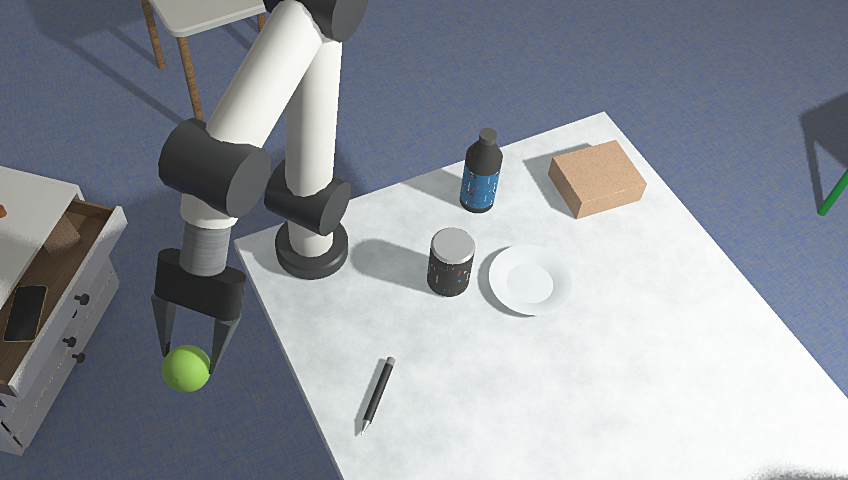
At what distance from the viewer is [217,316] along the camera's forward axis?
3.778ft

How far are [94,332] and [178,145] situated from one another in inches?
56.25

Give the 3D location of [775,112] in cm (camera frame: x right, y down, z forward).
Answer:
(124.3, -45.1, 296.2)

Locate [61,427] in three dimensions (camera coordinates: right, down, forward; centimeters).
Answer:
(-92.1, 47.6, 212.7)

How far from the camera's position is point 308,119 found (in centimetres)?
120.3

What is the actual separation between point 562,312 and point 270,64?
677mm

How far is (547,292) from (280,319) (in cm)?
46.2

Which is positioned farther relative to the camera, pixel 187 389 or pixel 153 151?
pixel 153 151

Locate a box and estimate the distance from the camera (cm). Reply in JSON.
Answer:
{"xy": [596, 179], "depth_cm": 156.0}

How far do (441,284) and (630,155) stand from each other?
1.705 ft

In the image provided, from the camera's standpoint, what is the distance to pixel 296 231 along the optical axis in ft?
4.552

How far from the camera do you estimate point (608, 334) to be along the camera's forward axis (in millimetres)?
1424

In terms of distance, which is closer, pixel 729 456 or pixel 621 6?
pixel 729 456

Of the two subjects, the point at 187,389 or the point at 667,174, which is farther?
the point at 667,174

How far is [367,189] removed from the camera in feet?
8.676

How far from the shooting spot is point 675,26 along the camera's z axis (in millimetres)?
3208

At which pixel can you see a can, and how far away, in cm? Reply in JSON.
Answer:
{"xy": [450, 262], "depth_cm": 136.1}

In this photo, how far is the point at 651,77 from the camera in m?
3.030

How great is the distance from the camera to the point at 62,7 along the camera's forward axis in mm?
3060
